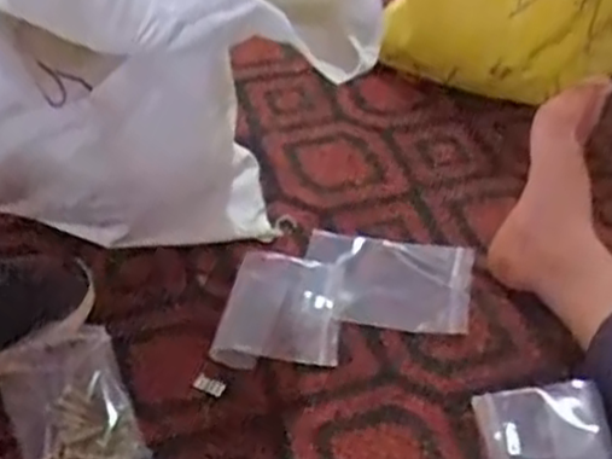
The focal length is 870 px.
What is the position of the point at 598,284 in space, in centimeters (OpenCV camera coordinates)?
(23.6, 4.4, 70.4)

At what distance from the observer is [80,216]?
2.472 feet

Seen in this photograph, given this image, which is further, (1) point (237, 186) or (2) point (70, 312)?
(1) point (237, 186)

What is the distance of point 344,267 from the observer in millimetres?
772

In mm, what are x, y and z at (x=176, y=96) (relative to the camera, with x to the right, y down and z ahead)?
(-105, -109, 716)

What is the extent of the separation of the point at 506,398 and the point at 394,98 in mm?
468

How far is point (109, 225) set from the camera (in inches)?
29.93

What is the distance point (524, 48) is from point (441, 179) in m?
0.26

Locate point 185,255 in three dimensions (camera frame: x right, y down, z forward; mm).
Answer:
(-108, 23, 784)

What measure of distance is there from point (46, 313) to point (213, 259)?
154 millimetres

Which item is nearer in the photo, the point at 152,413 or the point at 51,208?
the point at 152,413

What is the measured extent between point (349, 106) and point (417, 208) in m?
0.17

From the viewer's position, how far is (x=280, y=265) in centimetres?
75.8

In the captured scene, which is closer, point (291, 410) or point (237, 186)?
point (291, 410)

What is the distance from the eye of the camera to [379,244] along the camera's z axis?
31.30 inches

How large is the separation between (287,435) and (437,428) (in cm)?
11.5

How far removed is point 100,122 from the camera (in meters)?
0.71

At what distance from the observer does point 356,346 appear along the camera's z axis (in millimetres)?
723

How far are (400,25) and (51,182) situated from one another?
0.54 m

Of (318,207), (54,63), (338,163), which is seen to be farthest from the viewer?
(338,163)

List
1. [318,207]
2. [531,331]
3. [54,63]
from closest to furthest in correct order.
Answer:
[54,63] → [531,331] → [318,207]

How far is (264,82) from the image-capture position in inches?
39.14

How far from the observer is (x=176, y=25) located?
0.56 metres
